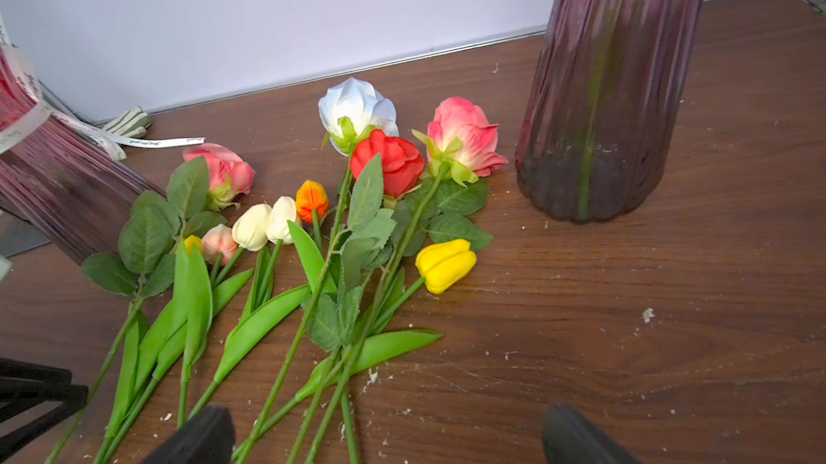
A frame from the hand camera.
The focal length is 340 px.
- Measuring how far the orange tulip at x=312, y=195 is from the yellow tulip at x=446, y=260, with the tape's end hooked on the orange tulip at x=312, y=195, which way does the tape run across the photo: right or left?
- right
- Suppose a light puff of air blows the yellow tulip at x=446, y=260 slightly toward the camera's left. Do the yellow tulip at x=446, y=260 and the orange tulip at x=312, y=195 end up further apart or closer together?
- closer together
